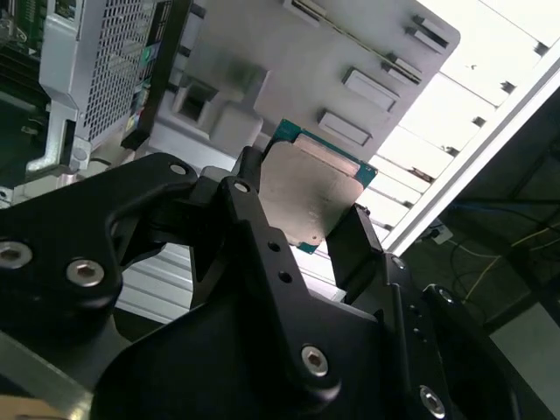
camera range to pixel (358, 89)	33 cm
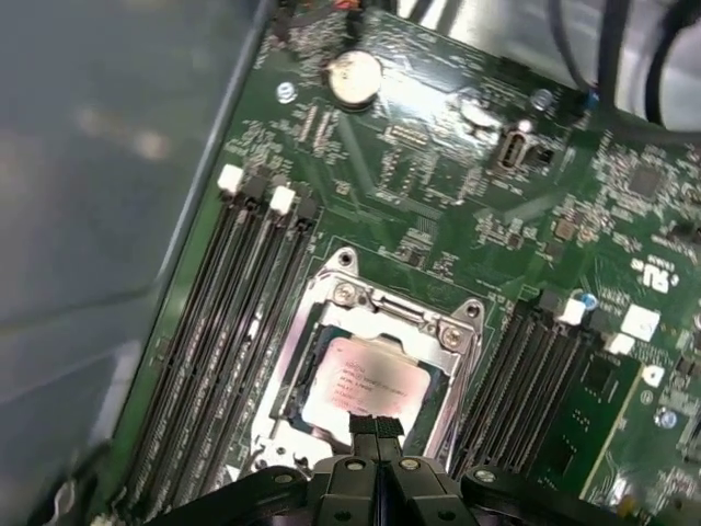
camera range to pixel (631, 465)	18 cm
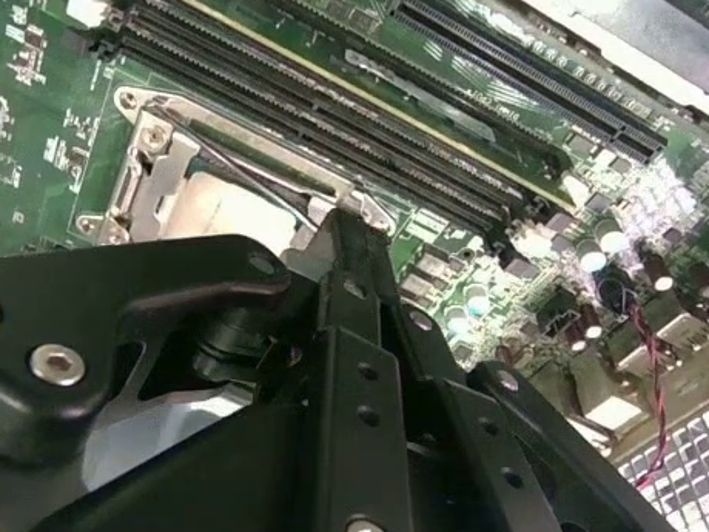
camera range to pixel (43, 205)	22 cm
